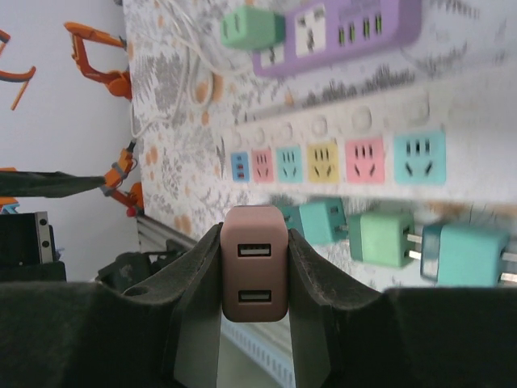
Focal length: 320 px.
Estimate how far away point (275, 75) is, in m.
0.324
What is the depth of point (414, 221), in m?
0.250
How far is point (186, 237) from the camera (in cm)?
60.2
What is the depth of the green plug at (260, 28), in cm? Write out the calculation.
Physical size: about 5.7 cm
Edge pixels: (220, 28), (284, 28)
Size in the image = 284 - 220 = 64 px
Depth = focal length * physical size / size in the image = 320 * 5.7 / 64 = 28.5 cm
